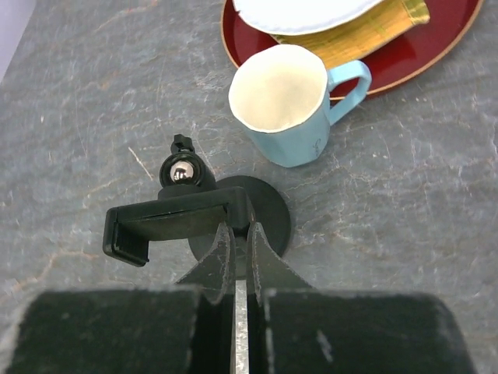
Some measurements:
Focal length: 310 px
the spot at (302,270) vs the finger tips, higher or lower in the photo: lower
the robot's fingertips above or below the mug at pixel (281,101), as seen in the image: below
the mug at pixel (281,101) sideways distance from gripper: 0.030 m right
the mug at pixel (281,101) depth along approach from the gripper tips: 0.130 m
